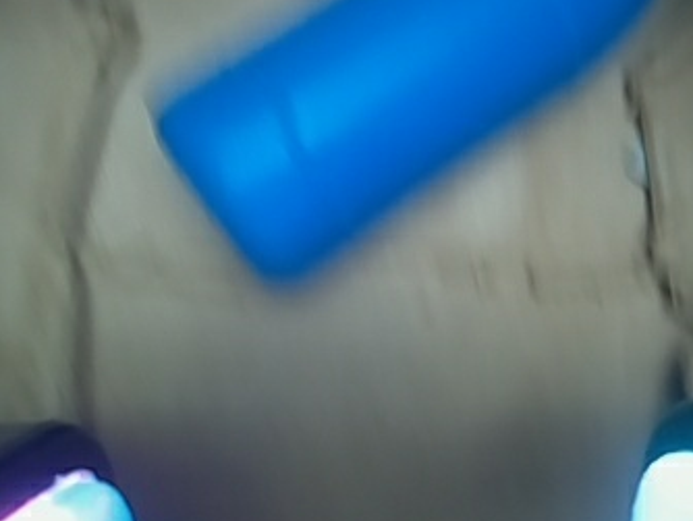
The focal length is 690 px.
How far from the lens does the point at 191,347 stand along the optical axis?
0.389 feet

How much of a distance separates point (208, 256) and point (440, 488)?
0.059 m

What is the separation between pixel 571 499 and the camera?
12.7cm

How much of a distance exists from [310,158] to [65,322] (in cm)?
5.4

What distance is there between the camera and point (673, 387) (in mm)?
129

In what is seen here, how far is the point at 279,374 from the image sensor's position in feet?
0.396

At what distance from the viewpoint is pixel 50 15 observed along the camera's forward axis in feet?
0.373

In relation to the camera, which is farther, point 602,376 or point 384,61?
point 602,376

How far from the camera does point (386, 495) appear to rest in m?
0.123

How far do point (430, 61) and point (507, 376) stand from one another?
6.1 cm

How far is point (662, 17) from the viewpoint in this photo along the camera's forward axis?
0.411 feet

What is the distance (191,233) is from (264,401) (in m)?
0.032

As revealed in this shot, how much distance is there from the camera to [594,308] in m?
0.128

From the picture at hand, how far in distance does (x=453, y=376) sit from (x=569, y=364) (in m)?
0.022

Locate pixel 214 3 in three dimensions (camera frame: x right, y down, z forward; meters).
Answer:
(-0.023, -0.045, 0.117)

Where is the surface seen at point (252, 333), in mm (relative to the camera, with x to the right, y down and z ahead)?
(-16, 13, 120)

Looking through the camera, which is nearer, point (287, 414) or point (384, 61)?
point (384, 61)

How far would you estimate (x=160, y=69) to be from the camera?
0.381ft

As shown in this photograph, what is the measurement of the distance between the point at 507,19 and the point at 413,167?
0.025 m

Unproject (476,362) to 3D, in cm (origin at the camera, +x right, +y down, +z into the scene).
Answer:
(2.4, 1.9, 12.5)
